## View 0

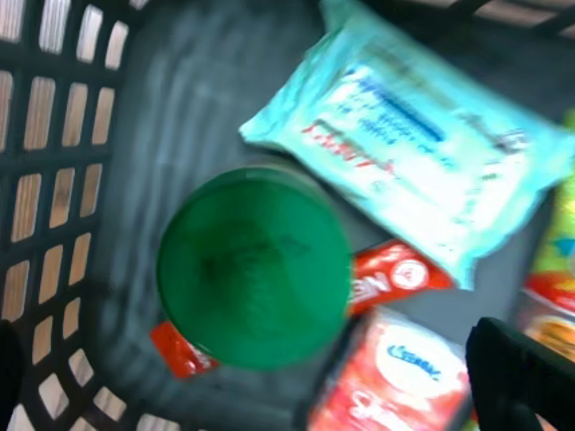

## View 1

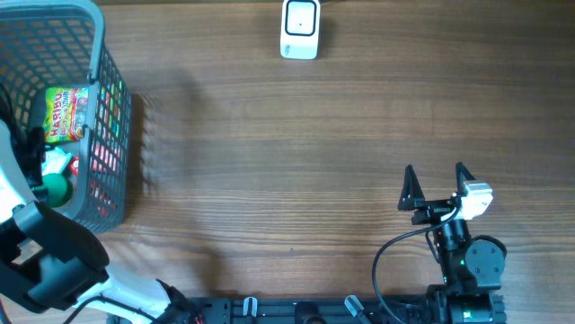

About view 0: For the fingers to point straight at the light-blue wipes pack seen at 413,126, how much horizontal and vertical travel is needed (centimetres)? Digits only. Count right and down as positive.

[7.1, -1.6]

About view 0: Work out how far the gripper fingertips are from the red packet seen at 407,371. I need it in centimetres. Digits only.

14.4

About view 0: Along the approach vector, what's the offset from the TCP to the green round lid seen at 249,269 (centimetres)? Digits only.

4.5

